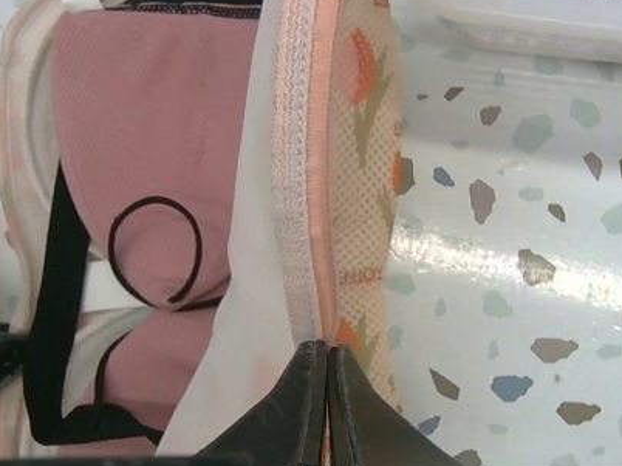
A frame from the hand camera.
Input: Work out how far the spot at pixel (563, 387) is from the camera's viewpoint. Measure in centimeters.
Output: About 27.0 centimeters.
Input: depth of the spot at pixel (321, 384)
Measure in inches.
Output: Its depth is about 4.4 inches.
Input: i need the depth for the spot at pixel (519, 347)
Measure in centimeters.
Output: Approximately 27.5 centimeters.
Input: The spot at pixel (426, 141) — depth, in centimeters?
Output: I'd estimate 29.7 centimeters.
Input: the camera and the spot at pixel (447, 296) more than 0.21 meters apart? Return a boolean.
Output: True
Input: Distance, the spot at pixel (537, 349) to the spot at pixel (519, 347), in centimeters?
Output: roughly 0.8 centimeters
